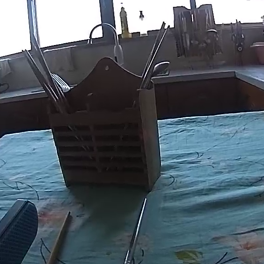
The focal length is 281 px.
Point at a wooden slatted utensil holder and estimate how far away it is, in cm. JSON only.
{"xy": [107, 144], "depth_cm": 38.0}
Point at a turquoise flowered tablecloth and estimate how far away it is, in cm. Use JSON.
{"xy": [237, 199], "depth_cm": 32.2}
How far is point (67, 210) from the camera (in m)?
0.345
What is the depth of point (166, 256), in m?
0.241
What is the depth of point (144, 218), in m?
0.313
